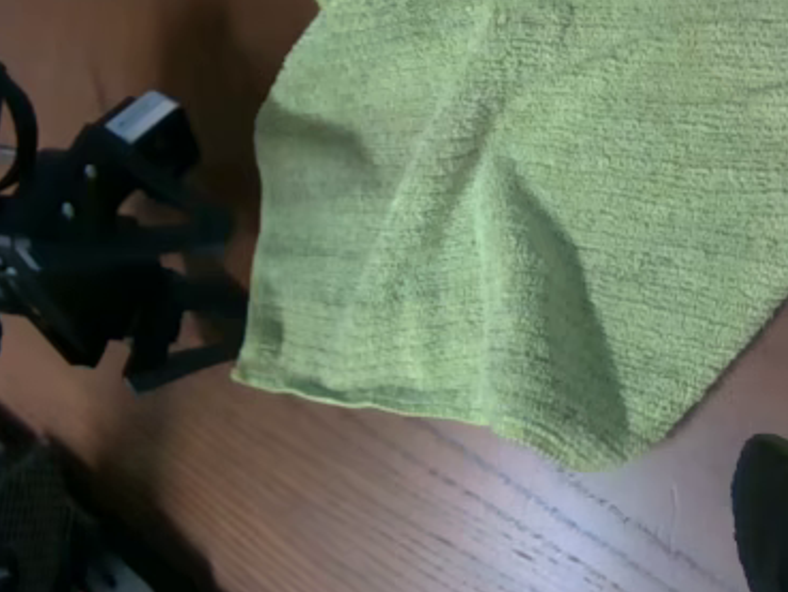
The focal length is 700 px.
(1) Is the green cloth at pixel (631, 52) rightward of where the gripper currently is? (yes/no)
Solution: yes
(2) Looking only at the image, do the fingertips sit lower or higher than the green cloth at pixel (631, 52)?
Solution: lower
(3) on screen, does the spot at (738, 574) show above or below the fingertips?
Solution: below
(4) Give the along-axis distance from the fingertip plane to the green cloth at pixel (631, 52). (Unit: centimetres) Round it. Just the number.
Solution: 19
